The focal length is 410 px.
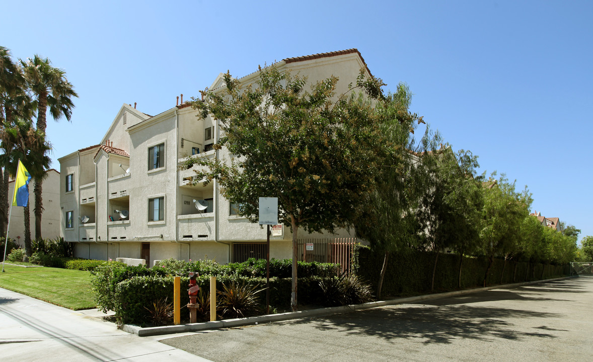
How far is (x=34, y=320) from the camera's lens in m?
10.0

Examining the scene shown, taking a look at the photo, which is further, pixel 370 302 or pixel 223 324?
pixel 370 302

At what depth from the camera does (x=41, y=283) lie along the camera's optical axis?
17062mm

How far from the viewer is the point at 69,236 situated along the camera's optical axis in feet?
110

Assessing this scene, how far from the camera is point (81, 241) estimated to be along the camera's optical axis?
3175 centimetres

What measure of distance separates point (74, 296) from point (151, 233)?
35.8 feet

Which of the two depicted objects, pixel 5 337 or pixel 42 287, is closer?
pixel 5 337

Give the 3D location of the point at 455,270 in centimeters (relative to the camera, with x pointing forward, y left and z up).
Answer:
(2406, -928, -522)

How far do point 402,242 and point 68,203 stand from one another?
29.1m

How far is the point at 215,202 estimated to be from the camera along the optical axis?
2034cm

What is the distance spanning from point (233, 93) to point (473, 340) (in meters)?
9.19

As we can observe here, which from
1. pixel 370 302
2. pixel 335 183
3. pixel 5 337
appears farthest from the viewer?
pixel 370 302

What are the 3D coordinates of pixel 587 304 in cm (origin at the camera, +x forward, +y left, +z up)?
(1748, -1236, -527)

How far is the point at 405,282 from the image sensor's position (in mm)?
18391

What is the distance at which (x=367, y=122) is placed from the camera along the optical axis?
1207cm

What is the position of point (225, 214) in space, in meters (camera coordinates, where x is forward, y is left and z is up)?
(19.95, 3.43, -1.65)

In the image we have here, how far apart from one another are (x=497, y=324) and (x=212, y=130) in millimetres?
18181

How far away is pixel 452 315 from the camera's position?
12.3m

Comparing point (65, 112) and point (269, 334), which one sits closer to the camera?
point (269, 334)

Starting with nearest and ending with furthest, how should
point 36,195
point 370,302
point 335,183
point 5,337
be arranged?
point 5,337 < point 335,183 < point 370,302 < point 36,195

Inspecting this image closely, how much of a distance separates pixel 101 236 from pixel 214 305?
22794 millimetres

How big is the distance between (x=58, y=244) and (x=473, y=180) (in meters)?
30.8

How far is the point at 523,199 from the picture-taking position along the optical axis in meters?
27.8
